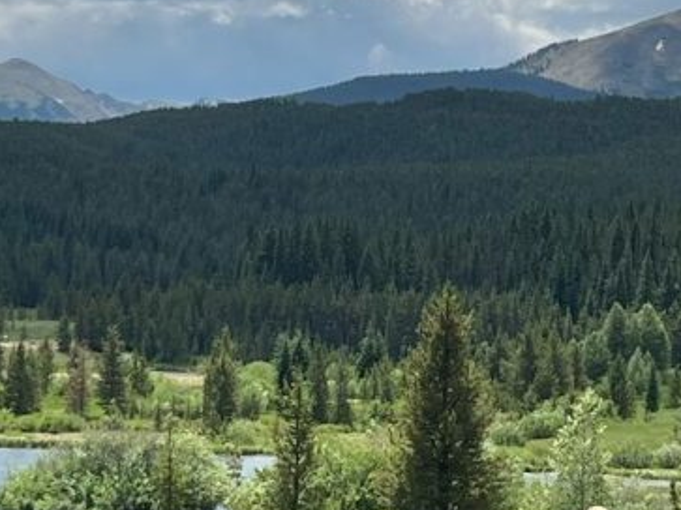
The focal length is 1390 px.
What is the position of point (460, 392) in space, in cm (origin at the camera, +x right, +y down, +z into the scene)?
(526, 606, 6081)

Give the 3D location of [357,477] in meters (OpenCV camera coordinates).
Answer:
(0.82, 10.86, 67.80)

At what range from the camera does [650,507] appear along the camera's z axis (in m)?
65.2

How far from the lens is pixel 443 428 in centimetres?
6073

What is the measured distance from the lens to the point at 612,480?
57212 millimetres

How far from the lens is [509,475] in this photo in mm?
63138

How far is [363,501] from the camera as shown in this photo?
68.1 meters

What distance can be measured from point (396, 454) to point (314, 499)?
646 cm

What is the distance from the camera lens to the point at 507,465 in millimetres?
63443

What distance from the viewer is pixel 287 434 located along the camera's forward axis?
5575cm

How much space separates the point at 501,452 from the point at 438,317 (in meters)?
9.22

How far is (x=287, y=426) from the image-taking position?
5633cm

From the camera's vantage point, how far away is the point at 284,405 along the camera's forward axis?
5651 cm

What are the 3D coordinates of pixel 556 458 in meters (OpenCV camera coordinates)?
(8.25, 7.80, 52.68)
